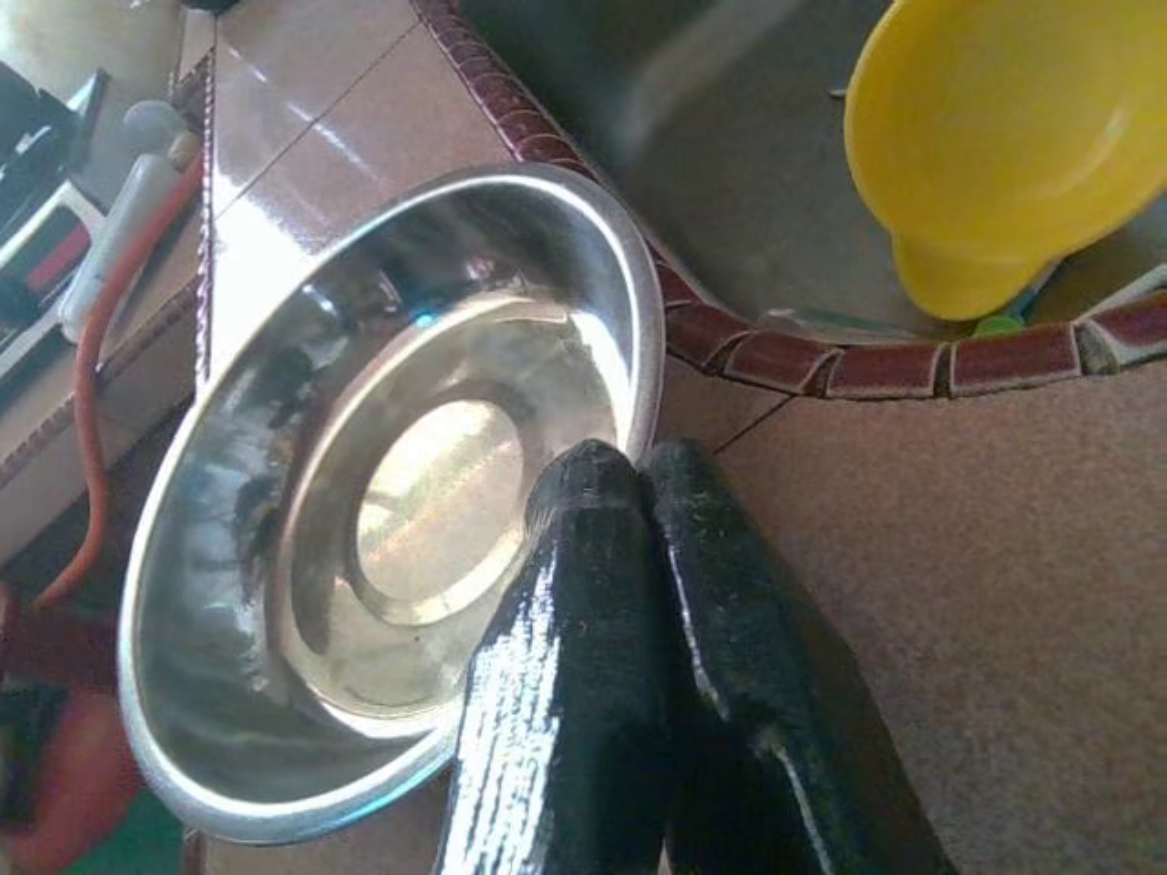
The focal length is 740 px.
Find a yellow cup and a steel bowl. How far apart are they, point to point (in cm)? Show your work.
Yellow cup: pixel (1007, 123), depth: about 24.0 cm
Steel bowl: pixel (330, 538), depth: about 19.8 cm
Gap in the image plane: about 24.5 cm
Depth gap = 24.0 - 19.8 = 4.2 cm
Straight-line distance = sqrt(gap in the image plane^2 + depth gap^2) = sqrt(24.5^2 + 4.2^2) = 24.9 cm
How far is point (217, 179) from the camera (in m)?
0.369
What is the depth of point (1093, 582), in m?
0.093
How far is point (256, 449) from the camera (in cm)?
20.6
